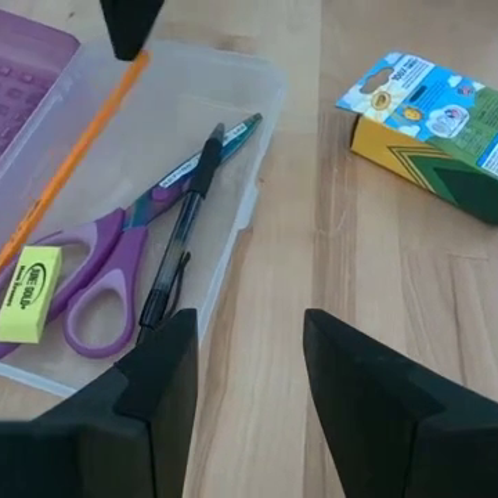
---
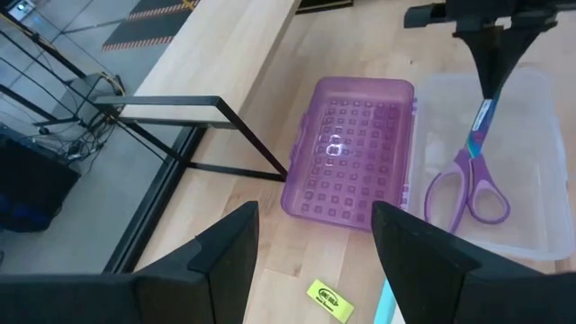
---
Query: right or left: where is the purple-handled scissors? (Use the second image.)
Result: Right
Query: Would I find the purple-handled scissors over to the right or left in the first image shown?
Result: Left
